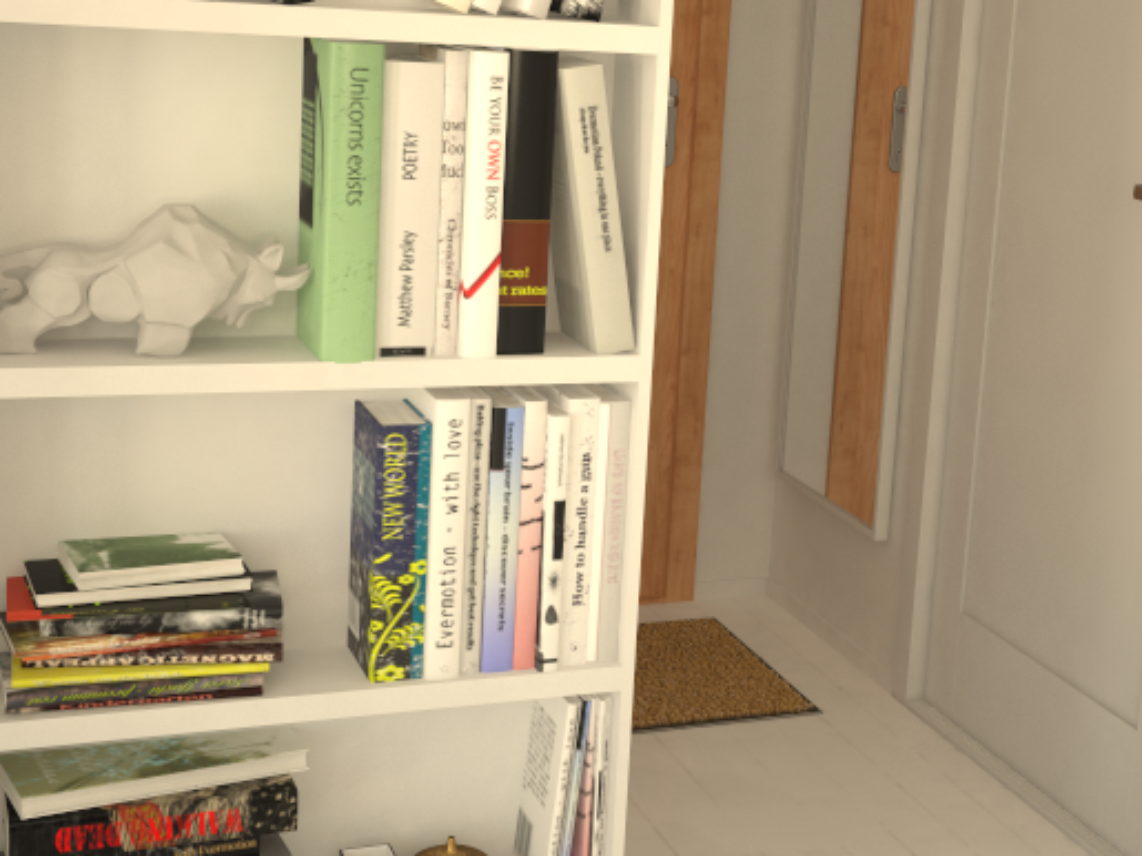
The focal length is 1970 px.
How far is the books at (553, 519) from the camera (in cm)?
224.1
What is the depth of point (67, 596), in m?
2.060
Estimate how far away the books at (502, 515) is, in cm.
220.1
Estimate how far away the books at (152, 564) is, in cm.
205.3
